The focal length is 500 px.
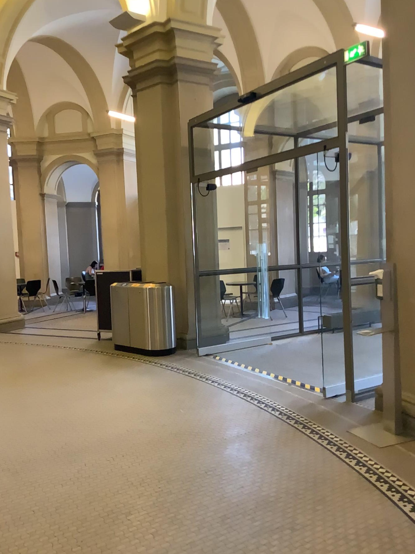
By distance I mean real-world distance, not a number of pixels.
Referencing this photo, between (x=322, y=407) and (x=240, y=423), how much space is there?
807mm

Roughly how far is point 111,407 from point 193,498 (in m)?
1.90

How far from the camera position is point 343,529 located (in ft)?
8.71

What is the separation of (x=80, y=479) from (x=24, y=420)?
1.36 m

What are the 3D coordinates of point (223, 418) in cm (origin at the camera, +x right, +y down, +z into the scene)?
(14, 122, 434)

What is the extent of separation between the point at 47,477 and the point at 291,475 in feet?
5.31

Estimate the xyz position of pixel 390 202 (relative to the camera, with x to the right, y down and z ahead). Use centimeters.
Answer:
(147, -60, 402)

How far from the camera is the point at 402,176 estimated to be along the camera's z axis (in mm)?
3943

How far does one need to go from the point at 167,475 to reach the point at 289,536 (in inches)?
39.0

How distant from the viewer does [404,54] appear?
385 centimetres

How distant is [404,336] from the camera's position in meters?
3.82

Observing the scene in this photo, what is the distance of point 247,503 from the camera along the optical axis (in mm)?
2937

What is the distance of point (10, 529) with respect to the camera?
2.77 m

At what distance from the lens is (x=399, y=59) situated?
388 centimetres

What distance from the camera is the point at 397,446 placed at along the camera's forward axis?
365 centimetres

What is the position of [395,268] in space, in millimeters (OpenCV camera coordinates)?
(1461, -68, 3904)

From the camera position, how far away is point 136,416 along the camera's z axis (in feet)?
14.6

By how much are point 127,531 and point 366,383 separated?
2.85 m
